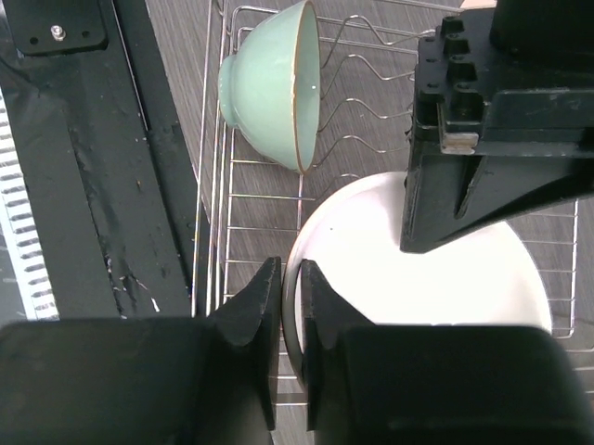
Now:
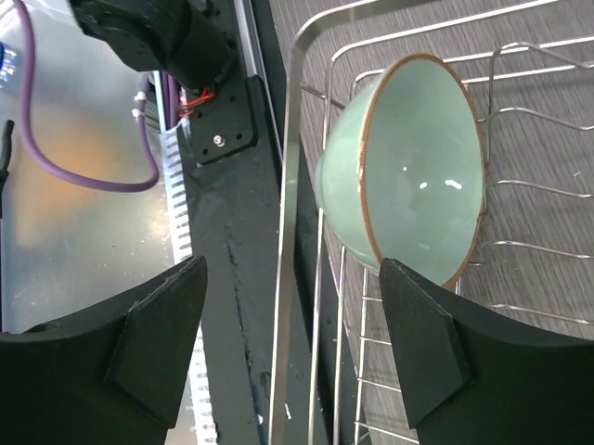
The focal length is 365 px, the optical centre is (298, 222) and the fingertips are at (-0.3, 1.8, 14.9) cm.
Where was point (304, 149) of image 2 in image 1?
[164, 64]
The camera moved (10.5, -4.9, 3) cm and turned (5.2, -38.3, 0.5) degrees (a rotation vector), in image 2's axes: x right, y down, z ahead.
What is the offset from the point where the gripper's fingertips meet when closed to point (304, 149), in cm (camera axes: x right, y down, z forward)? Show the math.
Same point in image 1: (164, 64)
Lens distortion: small
Corrected for the turn = (164, 64) rotated by (-5.2, 38.3, -0.5) degrees = (417, 105)
Parallax in x = 417 - 304 = 113 px
Pixels from centre = 417 - 298 = 119 px
Depth = (focal length * move right - pixels from centre * move ahead) / parallax = (365 * 10.5 - 119 * 3) / 113 = (3832.5 - 357) / 113 = 3475.5 / 113 = 30.8 cm
Right of the camera = (x - centre x) * depth / focal length = (304 - 298) * 30.8 / 365 = 0.5 cm
Down from the camera = (y - centre y) * depth / focal length = (149 - 222) * 30.8 / 365 = -6.2 cm
From the fingertips = (right, down, depth) - fingertips = (0.5, -6.2, 30.8) - (-0.3, 1.8, 14.9) = (0.8, -8.0, 15.9) cm
Would closing now pinch that exact spot? no
